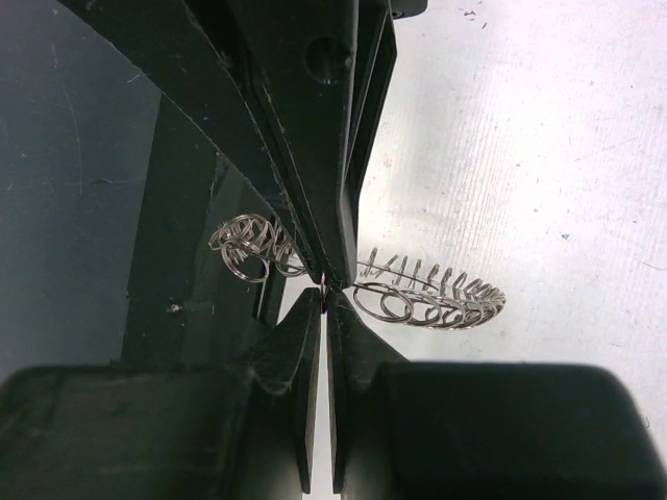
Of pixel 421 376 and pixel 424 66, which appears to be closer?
pixel 421 376

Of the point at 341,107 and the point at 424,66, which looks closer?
the point at 341,107

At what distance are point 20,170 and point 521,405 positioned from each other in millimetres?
529

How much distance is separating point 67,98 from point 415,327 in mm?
410

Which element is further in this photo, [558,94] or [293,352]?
[558,94]

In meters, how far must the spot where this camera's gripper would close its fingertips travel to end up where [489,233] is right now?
0.236

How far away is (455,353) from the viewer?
34.9cm

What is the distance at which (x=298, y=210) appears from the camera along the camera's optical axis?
108mm

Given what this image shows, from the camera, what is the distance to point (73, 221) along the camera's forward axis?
41.5 cm

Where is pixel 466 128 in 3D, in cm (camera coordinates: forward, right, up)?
(34.2, 11.3, 10.0)

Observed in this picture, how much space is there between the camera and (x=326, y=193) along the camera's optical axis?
101 millimetres

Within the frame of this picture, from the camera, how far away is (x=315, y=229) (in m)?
0.113

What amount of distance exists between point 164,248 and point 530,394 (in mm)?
405

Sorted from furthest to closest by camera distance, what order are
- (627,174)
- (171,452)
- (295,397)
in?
(627,174) > (295,397) > (171,452)

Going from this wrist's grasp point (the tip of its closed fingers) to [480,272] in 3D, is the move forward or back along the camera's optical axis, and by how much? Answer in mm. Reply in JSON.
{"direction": "forward", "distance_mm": 194}

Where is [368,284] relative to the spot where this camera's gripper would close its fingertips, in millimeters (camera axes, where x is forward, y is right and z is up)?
(201, 35, -12)

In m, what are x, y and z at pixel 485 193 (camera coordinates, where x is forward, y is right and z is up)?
(0.341, 0.128, 0.046)

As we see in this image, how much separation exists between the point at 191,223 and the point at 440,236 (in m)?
0.230

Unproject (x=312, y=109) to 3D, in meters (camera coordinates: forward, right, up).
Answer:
(0.081, -0.004, 0.027)

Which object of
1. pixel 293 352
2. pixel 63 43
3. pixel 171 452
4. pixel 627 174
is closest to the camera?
pixel 171 452

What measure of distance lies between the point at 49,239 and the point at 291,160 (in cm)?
43.4

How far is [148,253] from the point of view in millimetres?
399

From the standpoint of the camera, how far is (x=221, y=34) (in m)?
0.070

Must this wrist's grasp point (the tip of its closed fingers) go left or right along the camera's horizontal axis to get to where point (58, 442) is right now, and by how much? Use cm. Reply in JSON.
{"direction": "left", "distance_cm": 1.7}

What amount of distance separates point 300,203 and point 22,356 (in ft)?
1.569

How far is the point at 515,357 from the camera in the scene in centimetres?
34.0

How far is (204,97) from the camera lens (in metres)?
0.080
